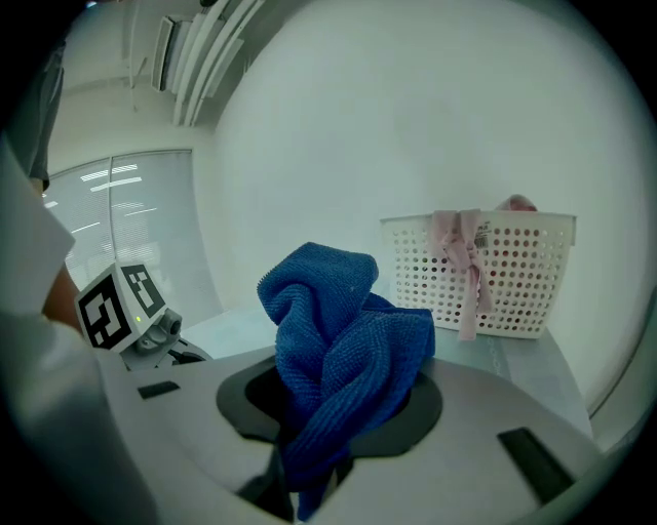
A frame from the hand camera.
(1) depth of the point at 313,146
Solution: 58.1 cm
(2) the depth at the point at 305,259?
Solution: 9.0 cm
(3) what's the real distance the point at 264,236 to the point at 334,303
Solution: 102.3 cm
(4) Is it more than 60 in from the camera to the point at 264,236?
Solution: No
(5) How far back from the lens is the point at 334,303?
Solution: 7.9 cm
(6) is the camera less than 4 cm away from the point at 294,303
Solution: No
